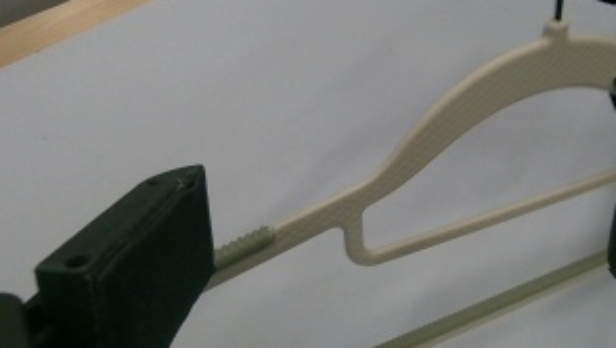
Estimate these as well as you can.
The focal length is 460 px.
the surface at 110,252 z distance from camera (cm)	6.6
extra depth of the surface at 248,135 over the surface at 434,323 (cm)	10.8
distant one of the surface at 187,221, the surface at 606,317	surface at 606,317
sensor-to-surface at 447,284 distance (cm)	23.9
